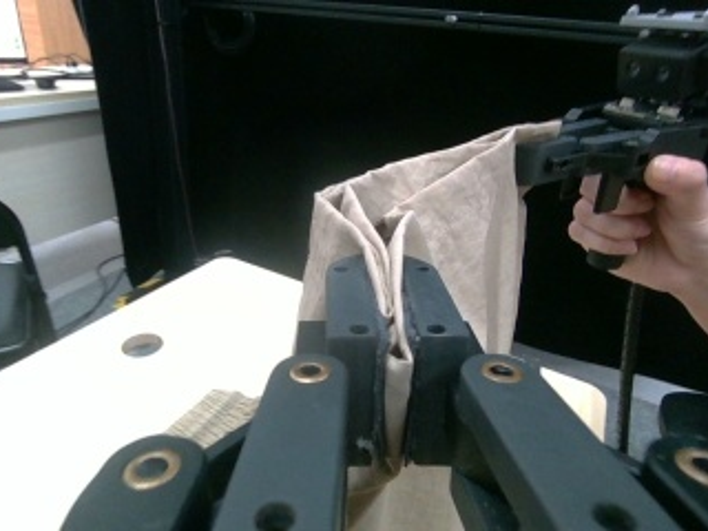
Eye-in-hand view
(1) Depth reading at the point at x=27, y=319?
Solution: About 96.4 cm from the camera.
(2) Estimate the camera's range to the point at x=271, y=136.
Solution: Roughly 143.1 cm.
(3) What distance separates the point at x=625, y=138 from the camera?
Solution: 26.5 cm from the camera.
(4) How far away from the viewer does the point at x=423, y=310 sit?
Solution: The depth is 8.5 cm.
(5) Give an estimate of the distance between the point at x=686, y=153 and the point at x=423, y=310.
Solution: I'd say 27.0 cm.
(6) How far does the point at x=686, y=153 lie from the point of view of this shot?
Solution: 27.8 cm, roughly.
